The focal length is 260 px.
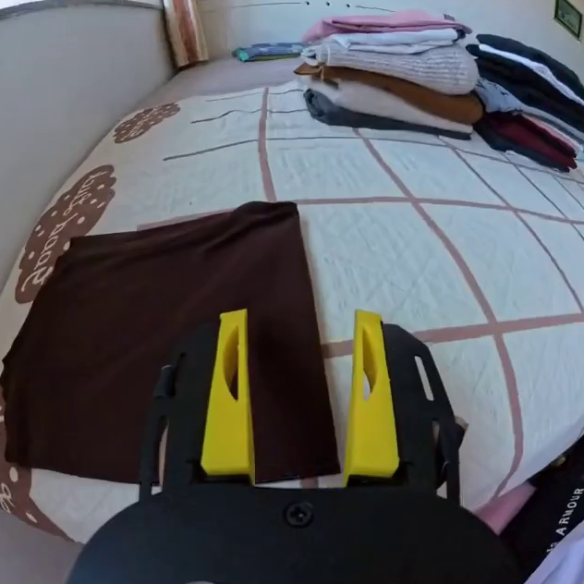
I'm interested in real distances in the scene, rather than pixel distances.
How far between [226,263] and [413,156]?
1.340 feet

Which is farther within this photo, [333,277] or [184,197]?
[184,197]

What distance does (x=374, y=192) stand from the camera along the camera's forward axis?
357 millimetres

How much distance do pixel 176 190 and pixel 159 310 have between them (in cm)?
23.4

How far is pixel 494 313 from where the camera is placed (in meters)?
0.229

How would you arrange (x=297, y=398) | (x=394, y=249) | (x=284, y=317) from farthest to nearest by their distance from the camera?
(x=394, y=249) → (x=284, y=317) → (x=297, y=398)

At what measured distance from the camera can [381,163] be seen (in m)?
0.411

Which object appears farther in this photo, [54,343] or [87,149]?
[87,149]

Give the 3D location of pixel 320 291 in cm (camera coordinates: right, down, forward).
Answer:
(2.7, -0.1, 25.2)

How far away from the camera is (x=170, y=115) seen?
649 millimetres

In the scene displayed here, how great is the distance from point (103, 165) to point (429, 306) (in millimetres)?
708

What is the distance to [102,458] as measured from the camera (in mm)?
156

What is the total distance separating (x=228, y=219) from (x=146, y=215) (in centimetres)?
14.8

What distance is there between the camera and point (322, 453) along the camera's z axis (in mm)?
166

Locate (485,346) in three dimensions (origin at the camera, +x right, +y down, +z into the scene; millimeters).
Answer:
(189, 49, 209)

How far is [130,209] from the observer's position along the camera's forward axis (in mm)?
359

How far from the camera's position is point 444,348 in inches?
8.28

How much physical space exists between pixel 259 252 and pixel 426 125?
1.733 feet

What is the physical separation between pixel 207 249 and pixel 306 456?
230 mm

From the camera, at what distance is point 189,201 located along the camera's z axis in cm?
35.7

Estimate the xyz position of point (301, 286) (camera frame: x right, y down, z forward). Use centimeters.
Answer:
(0.9, -0.5, 25.0)

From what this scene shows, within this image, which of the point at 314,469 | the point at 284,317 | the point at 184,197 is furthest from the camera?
the point at 184,197

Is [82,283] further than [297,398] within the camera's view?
Yes
